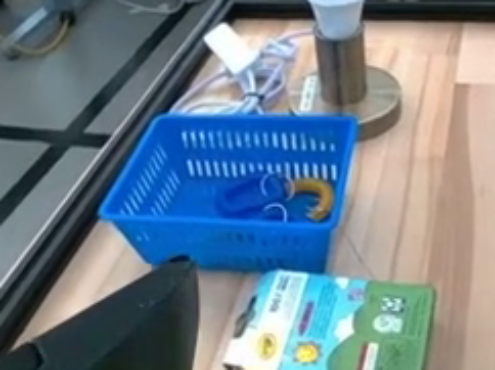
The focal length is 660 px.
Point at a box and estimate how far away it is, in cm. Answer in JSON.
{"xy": [330, 336], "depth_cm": 36.3}
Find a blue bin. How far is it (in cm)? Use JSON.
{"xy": [199, 152], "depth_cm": 50.5}
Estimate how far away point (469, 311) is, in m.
0.399
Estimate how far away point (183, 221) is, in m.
0.405
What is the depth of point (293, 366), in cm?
35.1
